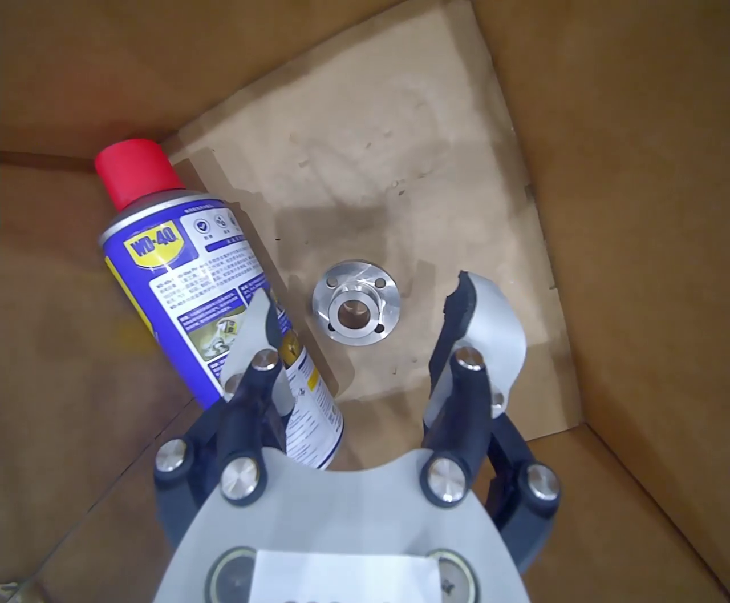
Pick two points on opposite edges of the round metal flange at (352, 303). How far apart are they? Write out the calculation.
Real span ≈ 5.6 cm
Opposite edges: (312, 303), (400, 303)
Span in pixels = 400 − 312 = 88 px
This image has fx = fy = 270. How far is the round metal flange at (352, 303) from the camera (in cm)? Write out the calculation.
Depth = focal length × real span / span in pixels = 270 × 5.6 / 88 = 17.2 cm
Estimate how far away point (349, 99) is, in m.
0.143
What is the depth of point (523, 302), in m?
0.168
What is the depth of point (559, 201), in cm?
12.8
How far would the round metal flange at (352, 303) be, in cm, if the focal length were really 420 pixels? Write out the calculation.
Depth = focal length × real span / span in pixels = 420 × 5.6 / 88 = 26.7 cm
